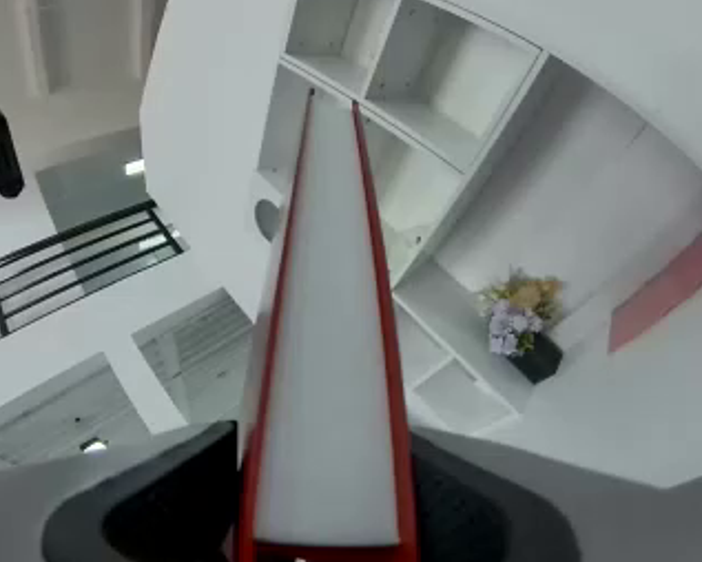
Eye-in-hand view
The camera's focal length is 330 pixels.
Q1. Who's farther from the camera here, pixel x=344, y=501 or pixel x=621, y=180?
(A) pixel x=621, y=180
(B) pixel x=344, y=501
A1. A

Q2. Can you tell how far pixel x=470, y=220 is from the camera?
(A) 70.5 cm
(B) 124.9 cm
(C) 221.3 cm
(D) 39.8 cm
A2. A

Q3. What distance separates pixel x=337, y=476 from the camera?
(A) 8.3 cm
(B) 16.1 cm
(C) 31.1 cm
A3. A

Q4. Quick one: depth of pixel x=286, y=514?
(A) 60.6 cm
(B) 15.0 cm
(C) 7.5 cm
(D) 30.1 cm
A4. C

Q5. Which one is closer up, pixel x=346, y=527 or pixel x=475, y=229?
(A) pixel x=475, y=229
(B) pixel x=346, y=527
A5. B

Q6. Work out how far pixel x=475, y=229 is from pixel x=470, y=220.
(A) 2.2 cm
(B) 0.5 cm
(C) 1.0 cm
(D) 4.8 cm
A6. A

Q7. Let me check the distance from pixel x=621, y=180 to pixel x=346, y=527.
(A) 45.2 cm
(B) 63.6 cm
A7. B

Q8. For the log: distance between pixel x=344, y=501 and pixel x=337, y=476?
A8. 0.7 cm.

